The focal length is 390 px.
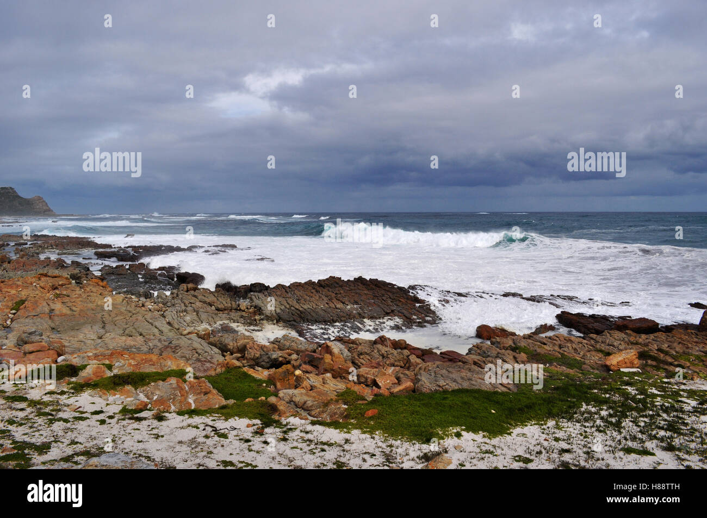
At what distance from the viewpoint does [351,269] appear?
25.5m

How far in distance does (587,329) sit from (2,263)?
32.0m

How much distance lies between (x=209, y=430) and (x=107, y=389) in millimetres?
2669

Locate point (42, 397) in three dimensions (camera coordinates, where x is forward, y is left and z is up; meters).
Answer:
(6.99, 5.63, -2.51)

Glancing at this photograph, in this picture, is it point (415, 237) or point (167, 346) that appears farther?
point (415, 237)

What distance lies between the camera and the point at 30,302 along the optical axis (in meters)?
12.5

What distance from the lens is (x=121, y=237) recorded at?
4703 centimetres

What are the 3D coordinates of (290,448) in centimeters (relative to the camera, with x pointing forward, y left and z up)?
(587, 96, -288)

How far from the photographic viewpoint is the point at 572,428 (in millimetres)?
6832

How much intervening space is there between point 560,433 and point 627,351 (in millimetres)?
6118

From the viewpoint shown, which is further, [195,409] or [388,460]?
[195,409]

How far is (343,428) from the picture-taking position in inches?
259

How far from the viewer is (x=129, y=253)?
3228 centimetres

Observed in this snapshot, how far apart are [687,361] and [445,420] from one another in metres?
8.53

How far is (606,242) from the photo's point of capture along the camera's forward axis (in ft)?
127

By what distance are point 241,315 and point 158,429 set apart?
396 inches

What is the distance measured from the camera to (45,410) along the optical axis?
6.55m

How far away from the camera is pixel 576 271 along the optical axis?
2522 cm

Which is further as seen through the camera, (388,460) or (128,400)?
(128,400)

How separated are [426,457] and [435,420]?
1.26 m

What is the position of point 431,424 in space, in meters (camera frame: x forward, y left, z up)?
(6.76, -1.37, -2.91)
